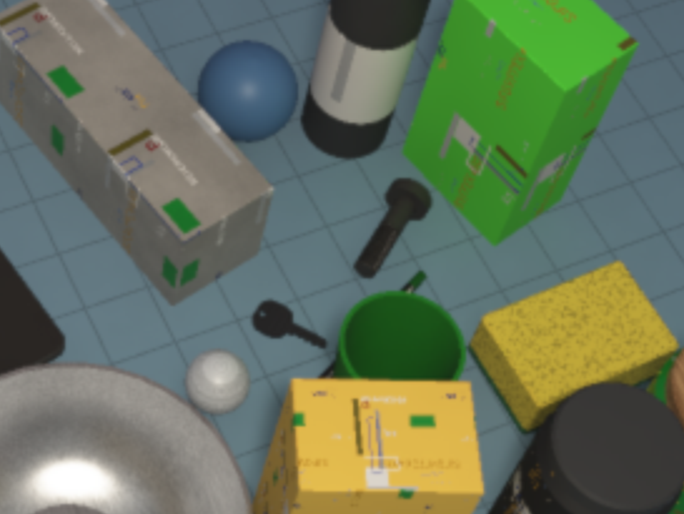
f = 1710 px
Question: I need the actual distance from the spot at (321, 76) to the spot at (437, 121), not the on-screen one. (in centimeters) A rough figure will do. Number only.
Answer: 8

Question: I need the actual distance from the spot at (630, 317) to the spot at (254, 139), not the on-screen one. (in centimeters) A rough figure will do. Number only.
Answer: 27

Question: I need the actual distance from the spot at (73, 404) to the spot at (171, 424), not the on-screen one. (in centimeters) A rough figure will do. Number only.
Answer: 6

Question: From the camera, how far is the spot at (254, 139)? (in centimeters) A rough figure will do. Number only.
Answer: 112

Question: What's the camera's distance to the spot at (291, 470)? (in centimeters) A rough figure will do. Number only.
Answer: 84

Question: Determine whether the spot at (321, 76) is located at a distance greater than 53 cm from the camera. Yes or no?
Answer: yes

